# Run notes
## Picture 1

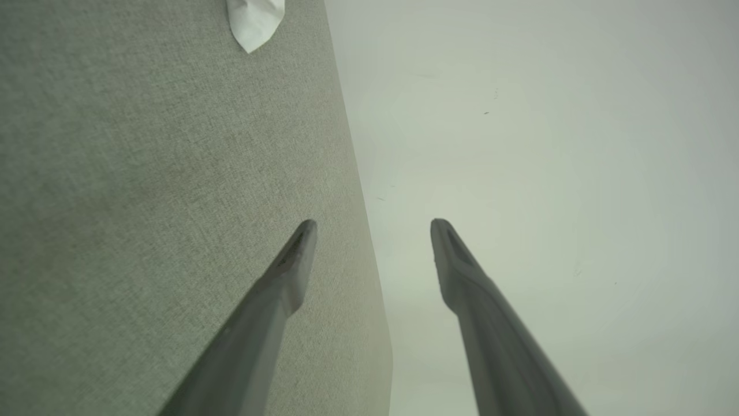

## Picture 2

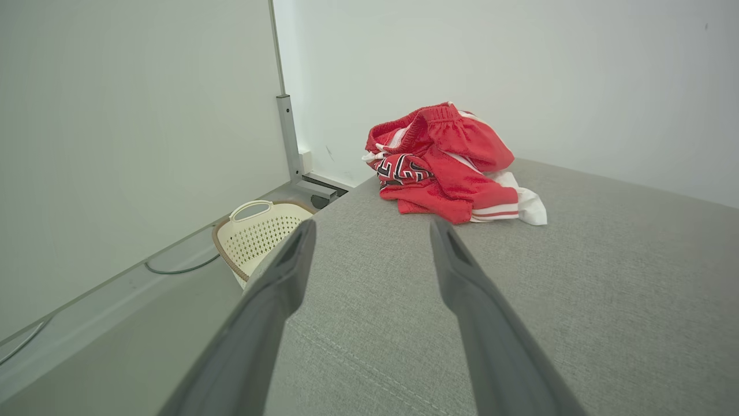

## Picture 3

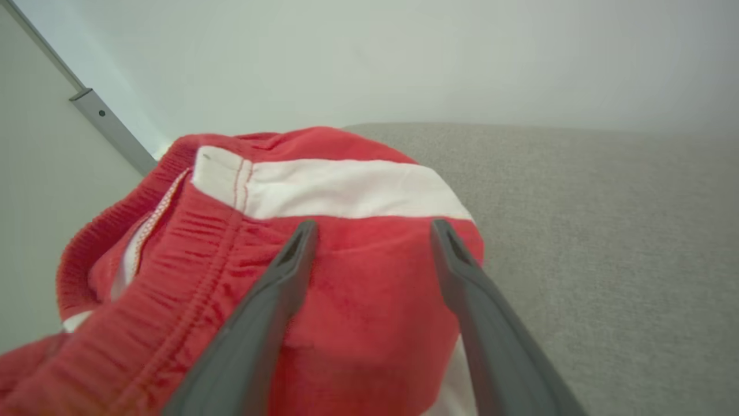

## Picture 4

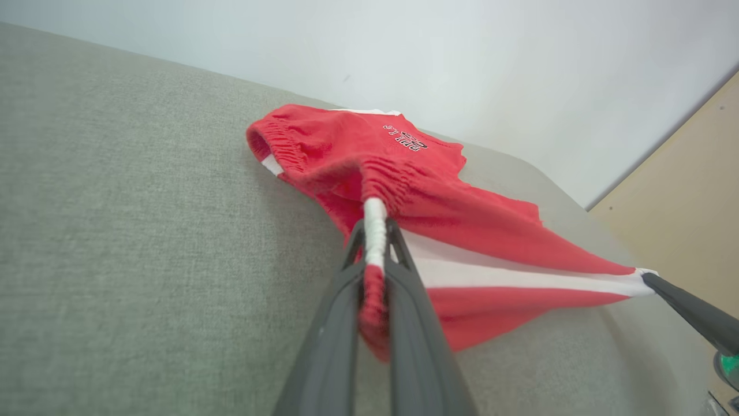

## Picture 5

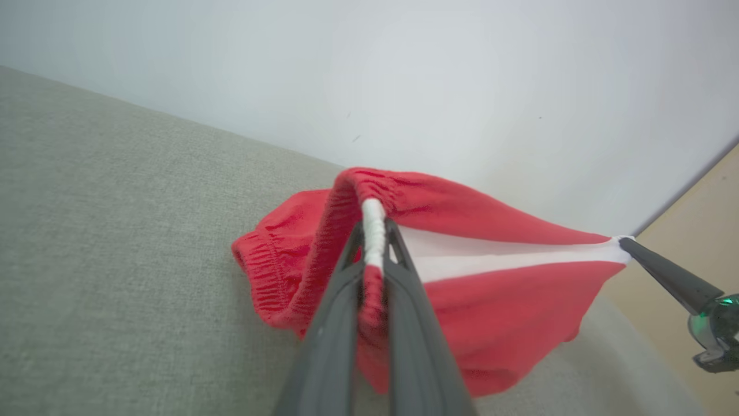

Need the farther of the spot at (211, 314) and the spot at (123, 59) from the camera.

The spot at (123, 59).

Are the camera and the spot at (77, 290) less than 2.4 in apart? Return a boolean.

False

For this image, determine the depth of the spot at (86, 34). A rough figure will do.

14 in.

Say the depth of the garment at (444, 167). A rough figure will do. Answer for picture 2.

13 in.

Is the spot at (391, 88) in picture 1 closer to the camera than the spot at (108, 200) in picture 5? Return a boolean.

False

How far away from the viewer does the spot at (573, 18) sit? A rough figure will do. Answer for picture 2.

20 in.

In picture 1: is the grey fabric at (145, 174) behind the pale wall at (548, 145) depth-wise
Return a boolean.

False

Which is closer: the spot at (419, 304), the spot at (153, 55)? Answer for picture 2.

The spot at (419, 304).

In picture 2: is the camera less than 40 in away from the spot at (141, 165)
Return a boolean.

True

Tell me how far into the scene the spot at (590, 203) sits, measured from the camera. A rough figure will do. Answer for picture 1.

25 in.

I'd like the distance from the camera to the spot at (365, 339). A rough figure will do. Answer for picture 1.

17 in.

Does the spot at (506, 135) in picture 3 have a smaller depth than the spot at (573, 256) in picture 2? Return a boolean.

True

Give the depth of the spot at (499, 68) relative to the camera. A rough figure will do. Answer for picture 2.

25 in.

